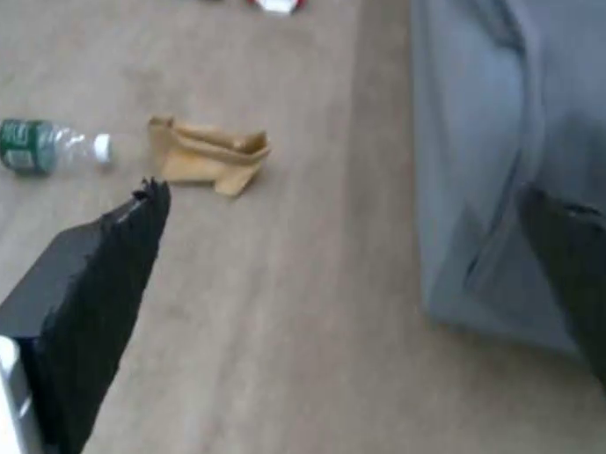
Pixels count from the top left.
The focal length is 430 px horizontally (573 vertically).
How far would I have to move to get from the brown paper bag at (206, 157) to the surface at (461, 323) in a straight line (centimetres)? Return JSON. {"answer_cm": 41.4}
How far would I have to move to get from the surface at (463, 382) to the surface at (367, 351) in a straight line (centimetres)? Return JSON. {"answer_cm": 12.3}
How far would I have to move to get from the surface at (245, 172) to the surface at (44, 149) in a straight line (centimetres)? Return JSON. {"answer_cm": 29.9}
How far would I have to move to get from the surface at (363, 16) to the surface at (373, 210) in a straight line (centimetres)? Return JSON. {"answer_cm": 50.2}
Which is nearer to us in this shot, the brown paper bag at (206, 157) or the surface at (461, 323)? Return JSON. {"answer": "surface at (461, 323)"}
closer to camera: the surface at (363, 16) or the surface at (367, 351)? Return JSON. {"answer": "surface at (367, 351)"}
